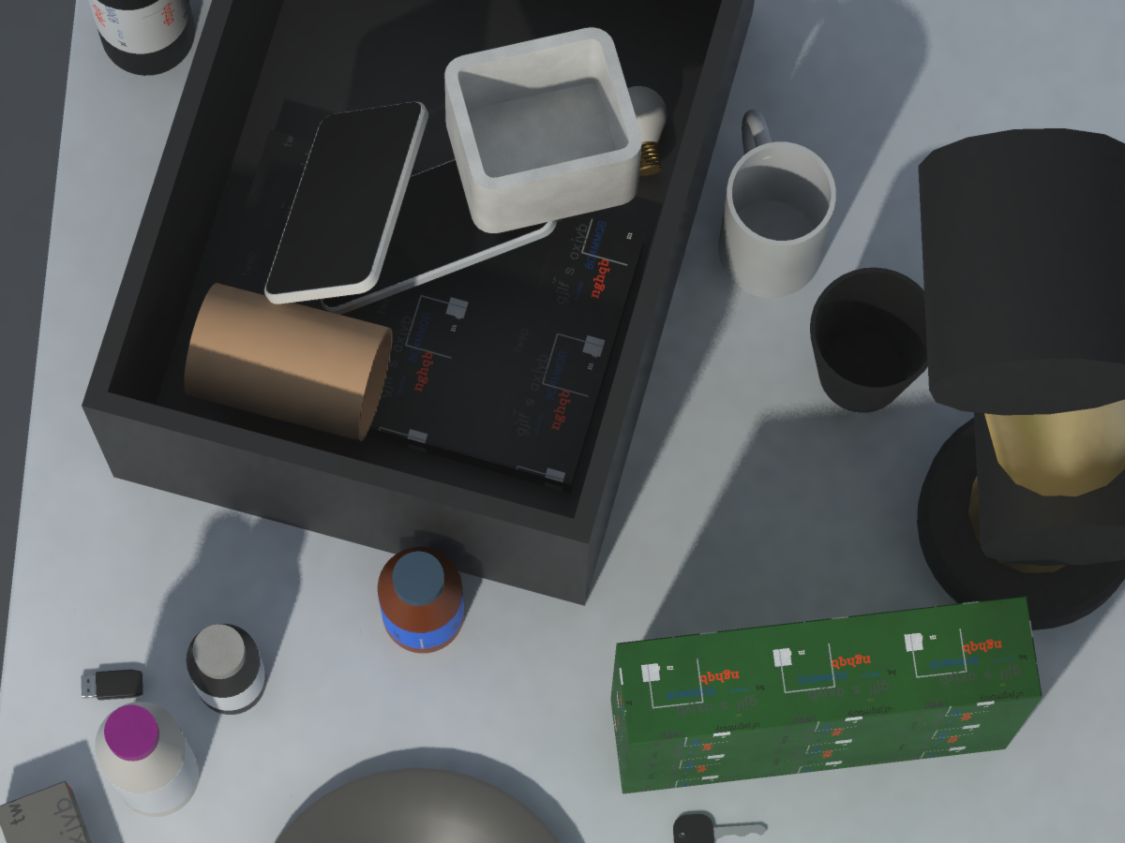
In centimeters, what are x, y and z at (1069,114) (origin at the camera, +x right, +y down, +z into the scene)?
(31.9, -19.4, 238.8)

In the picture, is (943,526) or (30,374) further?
(30,374)

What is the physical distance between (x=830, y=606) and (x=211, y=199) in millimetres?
455

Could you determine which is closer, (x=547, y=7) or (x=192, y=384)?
(x=192, y=384)

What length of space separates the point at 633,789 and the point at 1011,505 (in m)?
0.314

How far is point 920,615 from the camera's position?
2128mm

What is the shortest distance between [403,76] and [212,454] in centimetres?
32.7

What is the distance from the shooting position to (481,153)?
226.8 centimetres

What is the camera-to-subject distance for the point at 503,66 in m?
2.237

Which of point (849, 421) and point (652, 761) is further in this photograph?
point (849, 421)

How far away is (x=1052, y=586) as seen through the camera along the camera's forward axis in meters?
2.274

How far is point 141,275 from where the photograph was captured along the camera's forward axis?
85.80 inches

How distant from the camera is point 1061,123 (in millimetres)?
2386

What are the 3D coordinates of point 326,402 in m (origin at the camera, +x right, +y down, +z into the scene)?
(-0.138, -0.011, 2.209)

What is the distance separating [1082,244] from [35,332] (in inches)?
56.95

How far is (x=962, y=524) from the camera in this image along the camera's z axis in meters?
2.284

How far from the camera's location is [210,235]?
236.0 centimetres
